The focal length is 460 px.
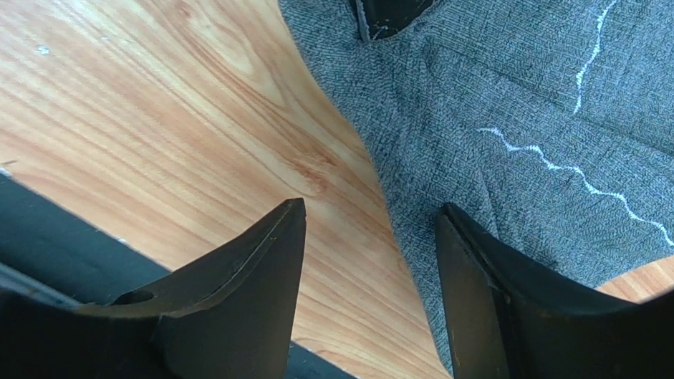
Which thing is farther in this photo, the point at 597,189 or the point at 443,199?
the point at 597,189

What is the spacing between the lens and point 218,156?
6.35 inches

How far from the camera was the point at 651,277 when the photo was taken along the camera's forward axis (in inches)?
9.27

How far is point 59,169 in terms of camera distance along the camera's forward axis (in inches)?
5.97

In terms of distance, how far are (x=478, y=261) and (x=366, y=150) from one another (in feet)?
0.238

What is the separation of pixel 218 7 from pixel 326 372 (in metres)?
0.155

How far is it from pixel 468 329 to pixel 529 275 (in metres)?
0.021

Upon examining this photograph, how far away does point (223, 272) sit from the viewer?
0.092m

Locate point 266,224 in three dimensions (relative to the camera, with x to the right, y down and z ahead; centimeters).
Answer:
(-1.8, 0.9, 12.4)

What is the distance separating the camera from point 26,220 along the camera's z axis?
6.62 inches

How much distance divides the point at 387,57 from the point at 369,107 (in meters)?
0.018

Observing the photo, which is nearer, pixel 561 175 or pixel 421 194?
pixel 421 194

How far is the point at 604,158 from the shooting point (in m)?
0.184

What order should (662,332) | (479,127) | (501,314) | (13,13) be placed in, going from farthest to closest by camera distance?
(479,127)
(13,13)
(501,314)
(662,332)

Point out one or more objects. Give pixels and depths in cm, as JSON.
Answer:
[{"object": "dark grey felt-like napkin", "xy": [521, 109], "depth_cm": 17.1}]

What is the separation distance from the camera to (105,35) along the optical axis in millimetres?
141

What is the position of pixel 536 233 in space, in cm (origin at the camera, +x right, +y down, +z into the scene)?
(8.7, 1.9, 19.5)

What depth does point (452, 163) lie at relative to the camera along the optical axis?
0.538 ft
